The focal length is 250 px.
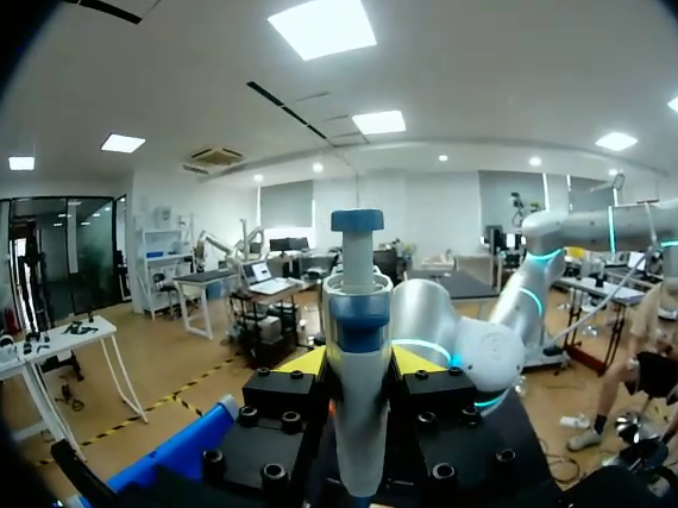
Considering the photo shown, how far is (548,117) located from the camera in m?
1.883

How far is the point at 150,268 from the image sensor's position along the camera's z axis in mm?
3498

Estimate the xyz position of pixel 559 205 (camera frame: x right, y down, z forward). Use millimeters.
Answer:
(4919, -1111, 3980)

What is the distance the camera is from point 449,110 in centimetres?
236.0

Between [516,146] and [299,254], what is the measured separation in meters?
4.832

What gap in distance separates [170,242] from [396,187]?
4.734 metres

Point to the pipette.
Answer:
[357,361]

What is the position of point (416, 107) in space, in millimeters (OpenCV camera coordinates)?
(850, -1655, 2403)

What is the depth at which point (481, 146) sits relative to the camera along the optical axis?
3.176 m

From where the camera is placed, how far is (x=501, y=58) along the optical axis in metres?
1.229

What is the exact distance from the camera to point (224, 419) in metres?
0.249

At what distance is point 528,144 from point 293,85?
343.0cm

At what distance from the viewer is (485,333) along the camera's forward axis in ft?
0.909

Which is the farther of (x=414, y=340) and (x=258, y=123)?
(x=258, y=123)

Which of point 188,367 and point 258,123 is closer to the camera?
point 188,367

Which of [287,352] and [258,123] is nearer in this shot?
[287,352]

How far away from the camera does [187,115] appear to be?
2122mm

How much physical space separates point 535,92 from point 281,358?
3733 millimetres
